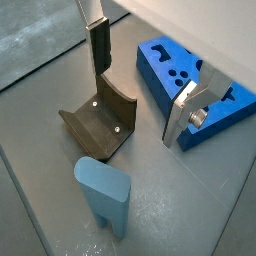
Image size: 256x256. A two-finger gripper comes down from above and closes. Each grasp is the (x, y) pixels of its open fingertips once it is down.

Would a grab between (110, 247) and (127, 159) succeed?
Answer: Yes

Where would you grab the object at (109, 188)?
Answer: [[75, 183], [135, 201]]

